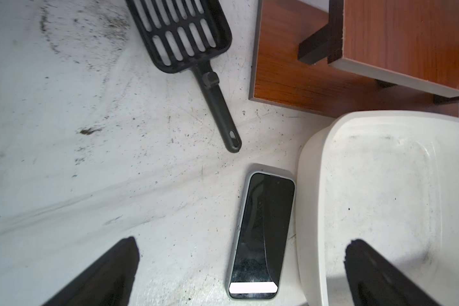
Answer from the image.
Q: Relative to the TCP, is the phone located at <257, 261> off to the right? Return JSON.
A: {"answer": true}
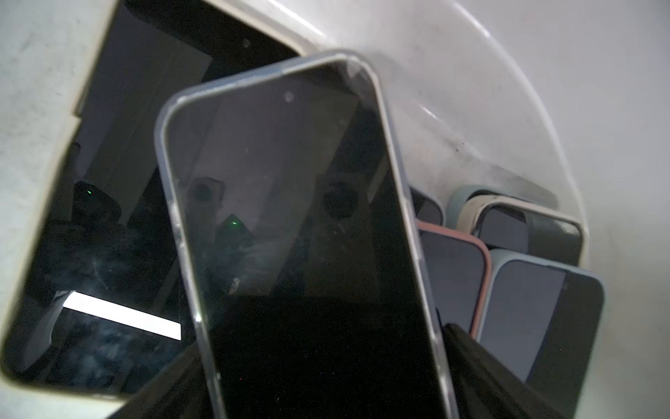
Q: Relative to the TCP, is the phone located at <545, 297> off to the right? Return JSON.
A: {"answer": true}
